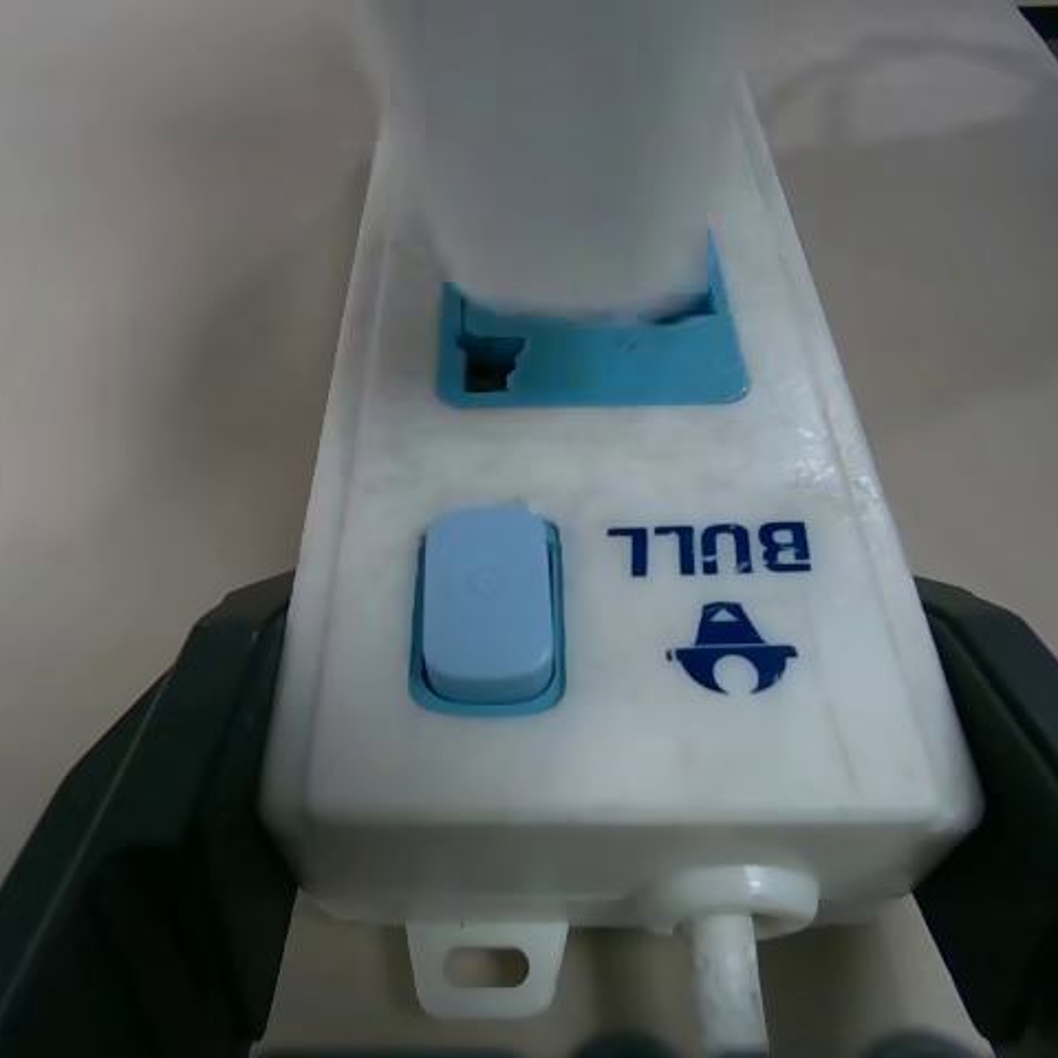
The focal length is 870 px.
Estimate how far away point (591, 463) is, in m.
0.087
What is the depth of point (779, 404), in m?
0.092
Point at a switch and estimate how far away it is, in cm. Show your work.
Pixel: (488, 596)
Edge pixels: (422, 606), (552, 606)
Size in the image = 552 - 422 = 130 px
Actual size: about 1.1 cm
Depth = focal length * actual size / size in the image = 870 * 1.1 / 130 = 7.4 cm
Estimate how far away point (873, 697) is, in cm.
7.0
